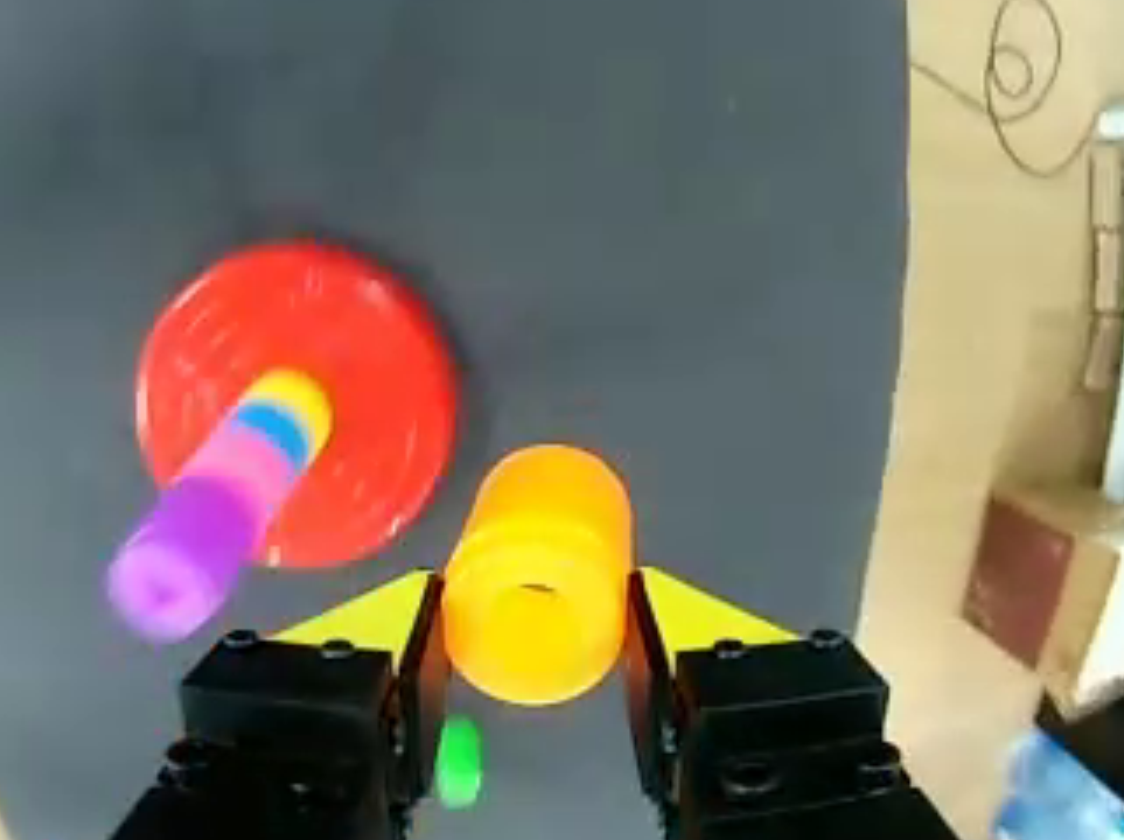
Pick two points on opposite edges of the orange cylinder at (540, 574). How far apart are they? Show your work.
Physical size ≈ 2.7 cm
Edge pixels: (450, 563), (624, 585)
Size in the image = √((624 − 450)² + (585 − 563)²) = 175 px
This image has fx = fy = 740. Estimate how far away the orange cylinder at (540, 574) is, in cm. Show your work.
Depth = focal length × physical size / size in the image = 740 × 2.7 / 175 = 11.4 cm
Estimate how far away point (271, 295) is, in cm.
34.6
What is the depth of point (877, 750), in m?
0.069
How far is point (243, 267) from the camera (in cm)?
34.4
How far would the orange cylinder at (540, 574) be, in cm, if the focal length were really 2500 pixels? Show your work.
Depth = focal length × physical size / size in the image = 2500 × 2.7 / 175 = 38.6 cm
